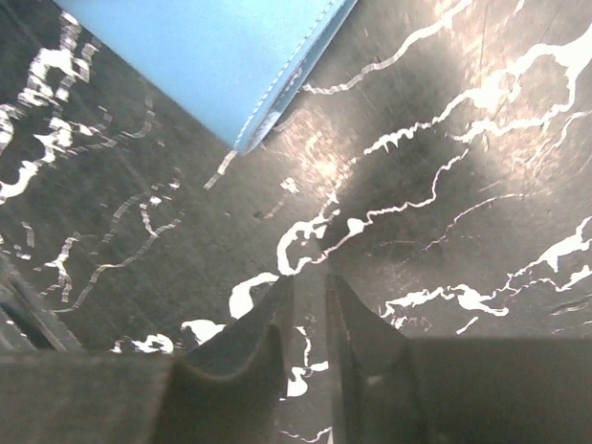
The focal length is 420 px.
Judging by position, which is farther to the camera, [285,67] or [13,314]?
[13,314]

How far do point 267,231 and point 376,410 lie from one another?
5.45 inches

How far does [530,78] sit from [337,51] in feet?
0.22

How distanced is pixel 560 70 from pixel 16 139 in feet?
0.77

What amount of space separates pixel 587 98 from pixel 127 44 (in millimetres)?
160

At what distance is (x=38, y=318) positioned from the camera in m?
0.25

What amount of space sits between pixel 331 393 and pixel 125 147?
0.498 ft

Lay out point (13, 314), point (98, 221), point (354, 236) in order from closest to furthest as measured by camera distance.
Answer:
point (354, 236) → point (98, 221) → point (13, 314)

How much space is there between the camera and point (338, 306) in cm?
10.8

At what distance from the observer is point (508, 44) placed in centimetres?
13.7

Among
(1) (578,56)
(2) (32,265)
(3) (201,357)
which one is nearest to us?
(3) (201,357)

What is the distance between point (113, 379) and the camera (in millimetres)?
33

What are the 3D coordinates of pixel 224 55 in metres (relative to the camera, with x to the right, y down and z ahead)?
(-0.023, -0.055, 0.138)

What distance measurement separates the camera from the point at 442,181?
15.7 centimetres

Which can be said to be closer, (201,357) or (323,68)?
(201,357)

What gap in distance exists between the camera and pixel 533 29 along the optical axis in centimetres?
13.4

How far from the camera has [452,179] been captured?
0.15 m

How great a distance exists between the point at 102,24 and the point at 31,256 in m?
0.14

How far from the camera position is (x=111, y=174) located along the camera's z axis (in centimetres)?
19.8

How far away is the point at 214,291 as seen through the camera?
0.664 ft

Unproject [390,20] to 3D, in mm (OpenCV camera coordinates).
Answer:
(33, -71, 145)

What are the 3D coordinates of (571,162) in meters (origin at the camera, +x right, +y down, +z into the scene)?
(0.098, -0.021, 0.142)

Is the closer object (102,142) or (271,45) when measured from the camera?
(271,45)
